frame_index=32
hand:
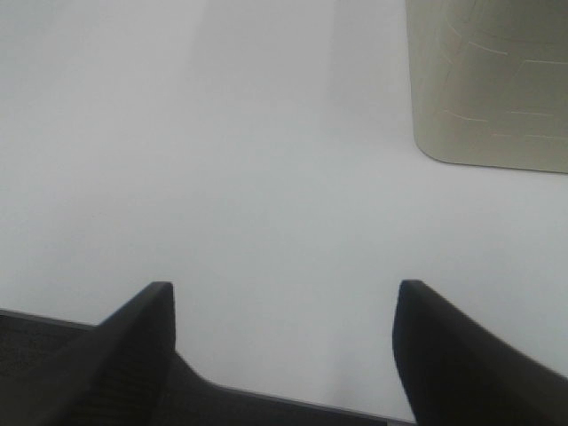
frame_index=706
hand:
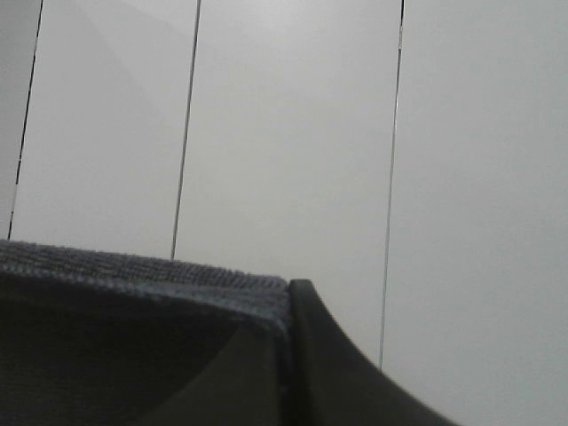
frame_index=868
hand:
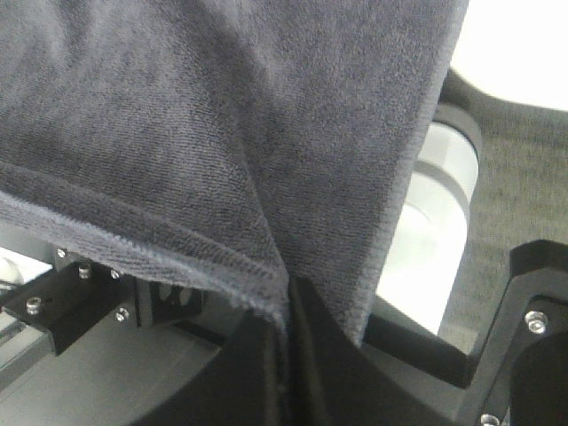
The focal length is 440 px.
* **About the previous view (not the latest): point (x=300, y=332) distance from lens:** 0.089 meters
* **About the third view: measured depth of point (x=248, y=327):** 0.090 meters
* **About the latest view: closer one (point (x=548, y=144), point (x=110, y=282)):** Point (x=110, y=282)
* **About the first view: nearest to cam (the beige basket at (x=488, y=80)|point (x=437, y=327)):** Point (x=437, y=327)
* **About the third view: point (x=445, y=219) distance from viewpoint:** 0.447 meters
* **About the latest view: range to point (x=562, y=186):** 0.947 meters
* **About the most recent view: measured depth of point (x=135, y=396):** 0.352 meters
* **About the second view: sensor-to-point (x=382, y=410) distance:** 0.063 meters
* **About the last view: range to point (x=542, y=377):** 0.175 meters
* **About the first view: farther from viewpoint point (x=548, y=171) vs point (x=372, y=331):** Point (x=548, y=171)
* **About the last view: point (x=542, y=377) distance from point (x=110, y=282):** 0.258 meters
